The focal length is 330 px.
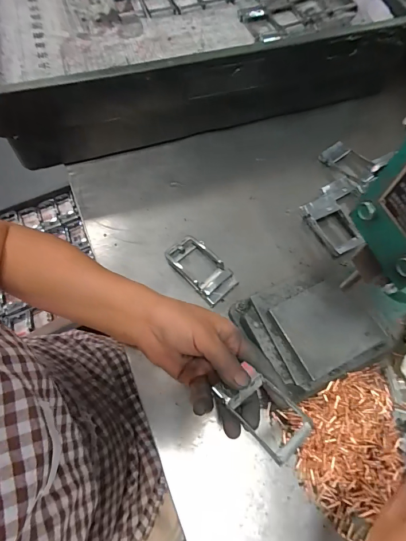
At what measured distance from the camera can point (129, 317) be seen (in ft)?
0.93

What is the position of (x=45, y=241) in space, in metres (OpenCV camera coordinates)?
(-0.162, -0.030, 0.335)

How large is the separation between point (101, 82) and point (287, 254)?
0.27 metres

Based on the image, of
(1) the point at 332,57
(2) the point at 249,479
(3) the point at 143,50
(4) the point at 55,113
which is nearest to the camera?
(2) the point at 249,479

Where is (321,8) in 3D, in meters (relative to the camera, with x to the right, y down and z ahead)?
(0.171, -0.377, 0.470)

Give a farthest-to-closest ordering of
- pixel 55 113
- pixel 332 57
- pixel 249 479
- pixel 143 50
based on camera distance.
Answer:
1. pixel 143 50
2. pixel 332 57
3. pixel 55 113
4. pixel 249 479

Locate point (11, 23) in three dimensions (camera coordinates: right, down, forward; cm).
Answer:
(-26.1, -33.7, 44.3)

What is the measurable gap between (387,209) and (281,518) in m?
0.26

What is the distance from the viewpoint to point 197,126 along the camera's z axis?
429 millimetres

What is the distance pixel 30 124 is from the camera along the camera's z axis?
13.54 inches

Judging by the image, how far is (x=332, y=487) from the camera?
27.9 centimetres

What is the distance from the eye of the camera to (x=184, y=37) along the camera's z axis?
1.454 ft

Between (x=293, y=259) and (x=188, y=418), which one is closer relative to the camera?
(x=188, y=418)

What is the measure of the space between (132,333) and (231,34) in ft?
1.42

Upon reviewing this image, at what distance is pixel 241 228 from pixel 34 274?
0.23 m

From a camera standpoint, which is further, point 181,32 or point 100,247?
point 181,32

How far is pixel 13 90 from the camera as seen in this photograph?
319 mm

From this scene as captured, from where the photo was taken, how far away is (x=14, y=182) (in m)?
1.47

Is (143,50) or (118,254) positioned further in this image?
(143,50)

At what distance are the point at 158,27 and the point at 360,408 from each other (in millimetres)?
532

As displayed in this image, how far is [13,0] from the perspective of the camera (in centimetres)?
46.3

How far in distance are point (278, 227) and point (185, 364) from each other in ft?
0.66

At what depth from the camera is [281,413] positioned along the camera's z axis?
0.30 metres
